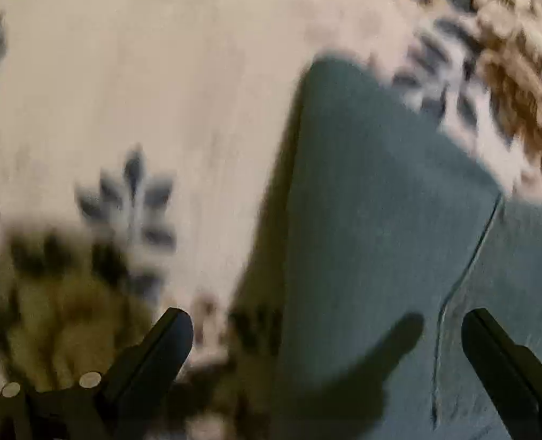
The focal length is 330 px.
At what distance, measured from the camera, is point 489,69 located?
0.173 meters

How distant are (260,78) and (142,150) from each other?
63mm

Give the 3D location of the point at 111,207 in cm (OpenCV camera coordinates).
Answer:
(-7.6, -0.5, 14.1)

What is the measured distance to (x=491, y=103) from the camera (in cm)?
17.1

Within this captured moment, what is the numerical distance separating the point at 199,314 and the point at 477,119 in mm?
199

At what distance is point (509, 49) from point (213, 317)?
0.286 meters

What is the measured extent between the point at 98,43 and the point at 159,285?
0.121 metres

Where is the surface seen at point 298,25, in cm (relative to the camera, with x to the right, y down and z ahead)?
(1.1, -9.9, 14.4)

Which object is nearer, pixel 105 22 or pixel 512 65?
pixel 105 22

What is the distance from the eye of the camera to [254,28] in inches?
5.51

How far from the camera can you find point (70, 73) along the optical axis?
12.1 centimetres

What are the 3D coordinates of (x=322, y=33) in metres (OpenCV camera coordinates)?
(0.023, -0.096, 0.146)

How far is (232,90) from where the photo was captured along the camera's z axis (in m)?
0.142

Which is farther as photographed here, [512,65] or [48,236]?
[512,65]

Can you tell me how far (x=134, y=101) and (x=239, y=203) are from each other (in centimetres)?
7.0

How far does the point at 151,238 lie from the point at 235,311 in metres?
0.056

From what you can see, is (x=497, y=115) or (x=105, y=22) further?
(x=497, y=115)

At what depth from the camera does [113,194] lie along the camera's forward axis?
0.140 metres

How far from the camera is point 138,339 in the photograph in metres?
0.152

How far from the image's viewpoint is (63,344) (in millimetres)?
139

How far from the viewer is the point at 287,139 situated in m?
0.149
